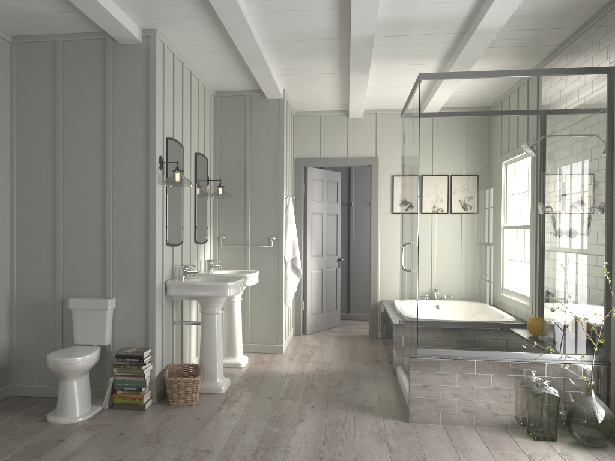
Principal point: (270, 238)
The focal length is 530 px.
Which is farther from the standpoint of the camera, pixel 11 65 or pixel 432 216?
pixel 11 65

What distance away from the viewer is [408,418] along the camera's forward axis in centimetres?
368

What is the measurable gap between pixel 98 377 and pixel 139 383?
0.43 metres

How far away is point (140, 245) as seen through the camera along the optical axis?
3972 millimetres

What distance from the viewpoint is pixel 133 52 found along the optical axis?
3964 mm

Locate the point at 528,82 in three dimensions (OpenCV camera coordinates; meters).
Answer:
(1.69, -1.03, 3.48)

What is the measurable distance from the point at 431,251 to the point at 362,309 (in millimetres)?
4319

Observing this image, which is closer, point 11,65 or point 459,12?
point 459,12

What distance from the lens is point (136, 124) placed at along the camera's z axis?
3.96 metres

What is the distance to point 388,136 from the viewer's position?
21.1ft

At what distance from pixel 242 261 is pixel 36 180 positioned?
2282 mm

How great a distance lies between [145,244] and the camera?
397 centimetres

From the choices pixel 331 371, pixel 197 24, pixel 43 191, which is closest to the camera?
pixel 197 24

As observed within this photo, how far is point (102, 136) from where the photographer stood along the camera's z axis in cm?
400

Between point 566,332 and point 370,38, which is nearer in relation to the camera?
point 566,332

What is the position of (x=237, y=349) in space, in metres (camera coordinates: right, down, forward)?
(-0.31, 1.06, 5.06)

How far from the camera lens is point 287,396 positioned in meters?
4.15

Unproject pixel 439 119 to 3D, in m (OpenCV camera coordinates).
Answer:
(1.14, -0.80, 3.57)

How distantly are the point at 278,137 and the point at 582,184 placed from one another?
2.97 m

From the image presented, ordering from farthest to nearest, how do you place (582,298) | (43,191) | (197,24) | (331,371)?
(331,371) > (43,191) > (197,24) > (582,298)

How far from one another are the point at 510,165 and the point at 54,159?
10.8 feet

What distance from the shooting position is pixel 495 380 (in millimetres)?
3495

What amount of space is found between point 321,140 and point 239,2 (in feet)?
11.1
